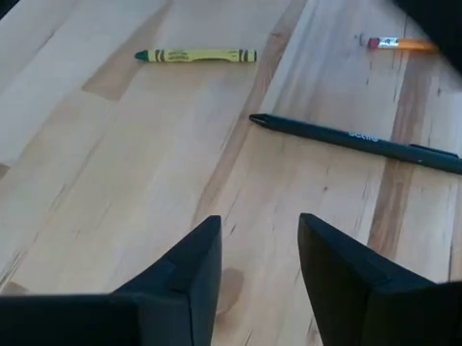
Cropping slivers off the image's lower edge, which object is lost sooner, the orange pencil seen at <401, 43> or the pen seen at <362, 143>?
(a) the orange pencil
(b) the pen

b

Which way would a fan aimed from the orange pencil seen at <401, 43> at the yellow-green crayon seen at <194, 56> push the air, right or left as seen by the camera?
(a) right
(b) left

b

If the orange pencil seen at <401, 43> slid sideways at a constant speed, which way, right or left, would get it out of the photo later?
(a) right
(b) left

b

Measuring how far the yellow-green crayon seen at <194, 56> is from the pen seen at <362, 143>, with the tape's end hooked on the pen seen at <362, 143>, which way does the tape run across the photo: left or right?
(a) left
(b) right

a

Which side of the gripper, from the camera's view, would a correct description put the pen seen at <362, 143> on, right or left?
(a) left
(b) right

b

